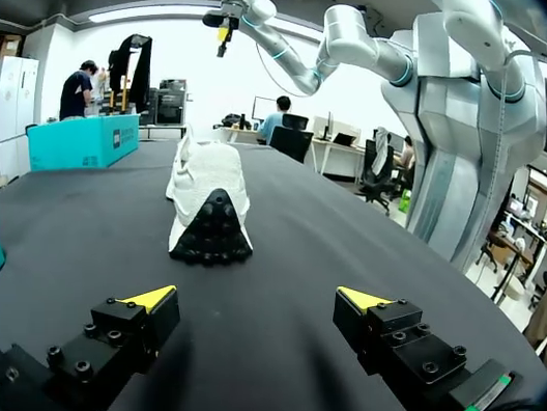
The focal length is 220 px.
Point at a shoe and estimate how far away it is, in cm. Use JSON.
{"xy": [208, 234], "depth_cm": 20.3}
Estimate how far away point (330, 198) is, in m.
0.486
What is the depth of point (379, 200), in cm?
282.9
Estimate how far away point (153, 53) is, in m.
2.361
